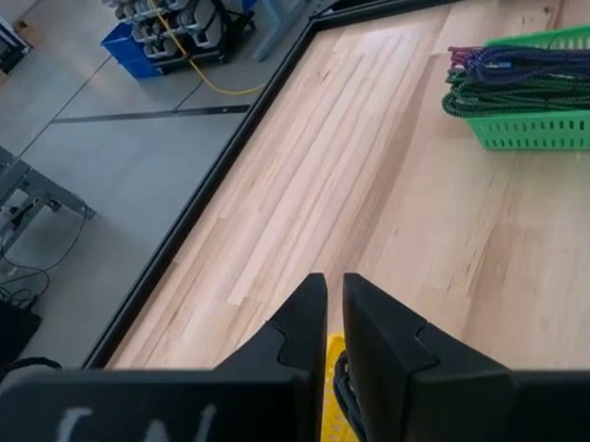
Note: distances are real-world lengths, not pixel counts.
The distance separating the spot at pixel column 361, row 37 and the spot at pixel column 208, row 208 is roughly 0.372m.
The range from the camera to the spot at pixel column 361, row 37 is 0.647m.
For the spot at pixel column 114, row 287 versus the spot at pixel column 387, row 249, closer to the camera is the spot at pixel column 387, row 249.
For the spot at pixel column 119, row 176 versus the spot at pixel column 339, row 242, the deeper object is the spot at pixel column 119, row 176.
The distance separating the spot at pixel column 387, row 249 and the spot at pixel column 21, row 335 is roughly 2.482m.
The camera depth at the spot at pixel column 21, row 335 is 2.188m.
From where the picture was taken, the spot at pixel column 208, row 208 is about 0.579m away.
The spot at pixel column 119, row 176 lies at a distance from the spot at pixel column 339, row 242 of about 2.738m.
